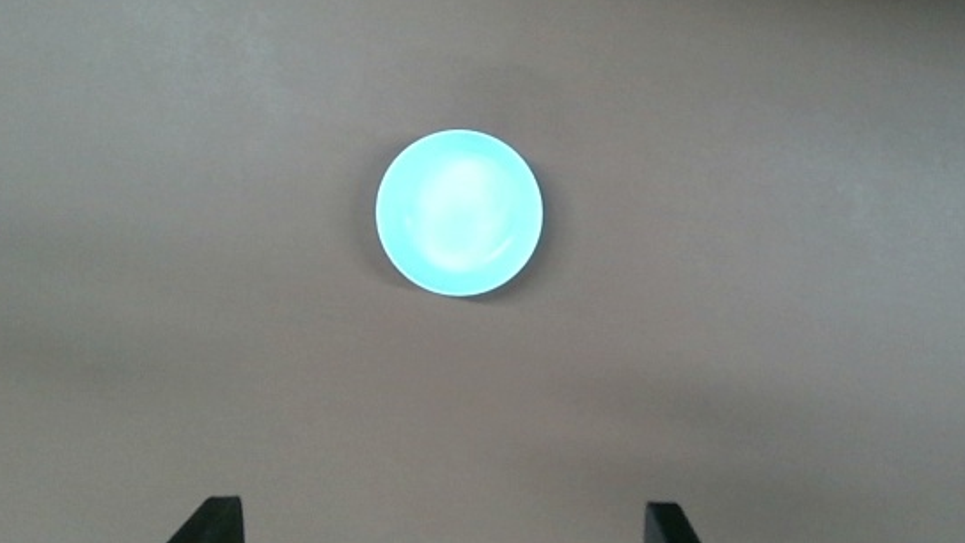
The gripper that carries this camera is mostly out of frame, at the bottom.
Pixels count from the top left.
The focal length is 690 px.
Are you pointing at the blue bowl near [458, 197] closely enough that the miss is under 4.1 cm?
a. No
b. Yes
a. No
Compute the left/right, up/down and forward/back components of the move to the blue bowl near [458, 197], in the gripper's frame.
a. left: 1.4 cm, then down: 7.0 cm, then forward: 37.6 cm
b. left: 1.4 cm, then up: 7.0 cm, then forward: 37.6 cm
b. left: 1.4 cm, then up: 7.0 cm, then forward: 37.6 cm
